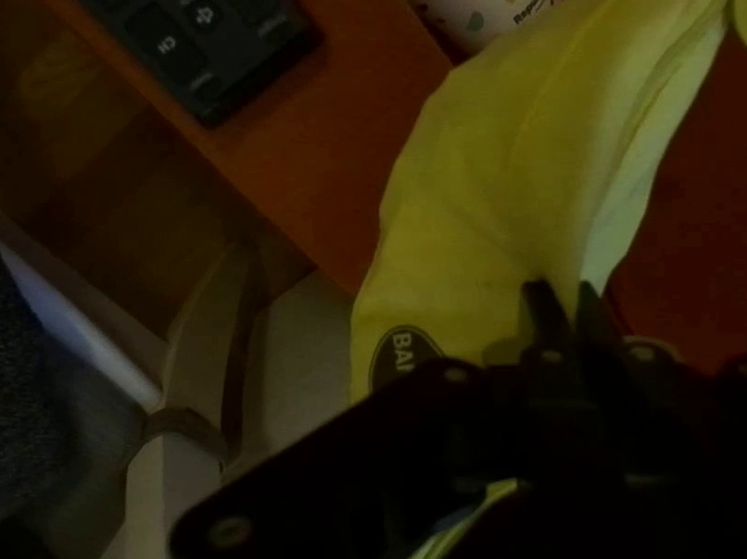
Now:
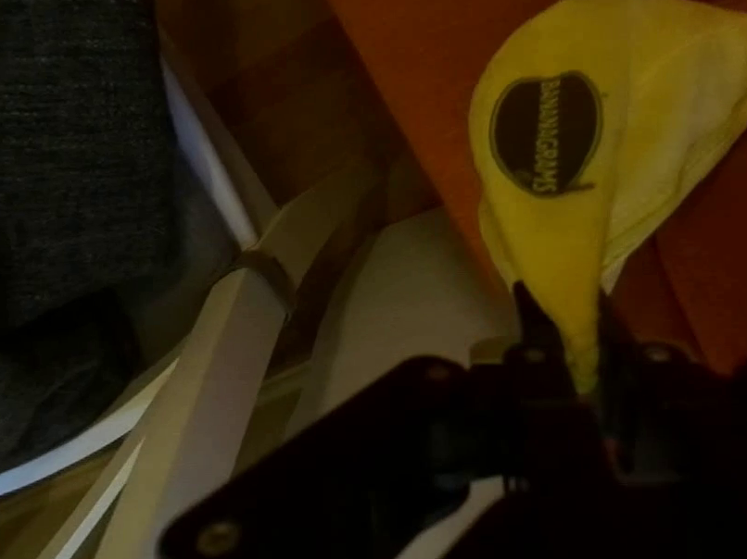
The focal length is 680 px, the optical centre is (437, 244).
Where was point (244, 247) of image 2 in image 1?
[149, 409]
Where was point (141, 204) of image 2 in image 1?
[21, 416]
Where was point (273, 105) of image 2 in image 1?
[111, 213]
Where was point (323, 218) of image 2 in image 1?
[217, 332]
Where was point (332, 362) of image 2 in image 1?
hidden
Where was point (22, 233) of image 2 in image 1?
out of view
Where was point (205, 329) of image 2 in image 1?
[140, 525]
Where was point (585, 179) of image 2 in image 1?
hidden
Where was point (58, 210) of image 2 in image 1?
out of view
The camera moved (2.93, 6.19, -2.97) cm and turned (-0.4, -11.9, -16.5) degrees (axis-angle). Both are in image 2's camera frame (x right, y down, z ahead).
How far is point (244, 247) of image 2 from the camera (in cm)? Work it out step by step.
Same point in image 1: (149, 409)
Lens distortion: small
Corrected for the turn = (149, 409) rotated by (0.4, 11.9, 16.5) degrees = (272, 330)
Disparity in y = 330 - 247 = 83 px
Pixels from centre = 330 - 244 = 86 px
Depth = (focal length * move down - pixels from centre * move ahead) / disparity = (680 * 6.19 - 86 * (-2.97)) / 83 = (4209.2 - (-255.42)) / 83 = 4464.62 / 83 = 53.8 cm
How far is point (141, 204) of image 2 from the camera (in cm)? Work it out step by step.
Same point in image 1: (21, 416)
Lens distortion: small
Corrected for the turn = (21, 416) rotated by (0.4, 11.9, 16.5) degrees = (168, 301)
Disparity in y = 301 - 204 = 97 px
Pixels from centre = 301 - 244 = 57 px
Depth = (focal length * move down - pixels from centre * move ahead) / disparity = (680 * 6.19 - 57 * (-2.97)) / 97 = (4209.2 - (-169.29)) / 97 = 4378.49 / 97 = 45.1 cm
